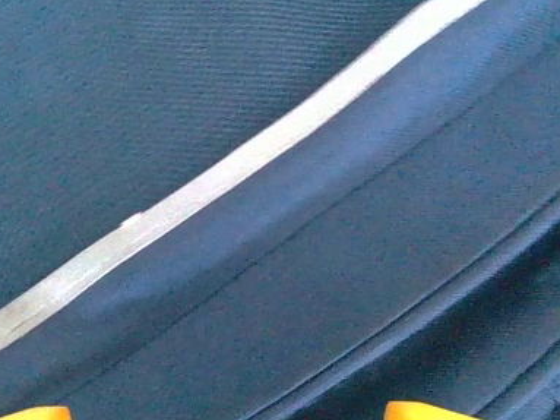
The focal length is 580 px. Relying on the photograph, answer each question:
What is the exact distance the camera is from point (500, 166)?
0.15 meters

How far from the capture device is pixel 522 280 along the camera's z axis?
0.16 metres

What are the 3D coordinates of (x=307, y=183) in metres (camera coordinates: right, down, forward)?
(0.007, -0.007, 0.147)

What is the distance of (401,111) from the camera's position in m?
0.15

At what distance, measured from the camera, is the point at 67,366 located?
13.2 cm

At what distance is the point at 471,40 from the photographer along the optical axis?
15.4 cm

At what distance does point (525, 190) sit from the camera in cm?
15.1

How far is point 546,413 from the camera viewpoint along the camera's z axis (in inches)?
6.15

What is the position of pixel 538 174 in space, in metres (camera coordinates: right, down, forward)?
(0.065, -0.009, 0.152)

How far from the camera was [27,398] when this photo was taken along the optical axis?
131mm

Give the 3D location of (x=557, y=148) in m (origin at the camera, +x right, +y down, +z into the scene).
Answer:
(0.070, -0.016, 0.154)

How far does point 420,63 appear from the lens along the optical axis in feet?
0.50
